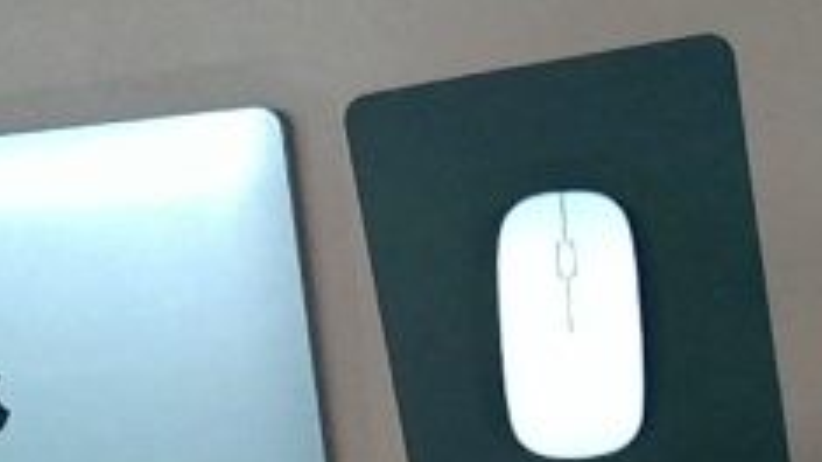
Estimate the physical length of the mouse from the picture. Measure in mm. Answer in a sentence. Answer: That's around 113 millimetres.
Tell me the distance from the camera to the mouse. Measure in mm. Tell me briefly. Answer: Around 565 millimetres.
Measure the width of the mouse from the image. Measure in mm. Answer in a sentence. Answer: I'd say 58 millimetres.
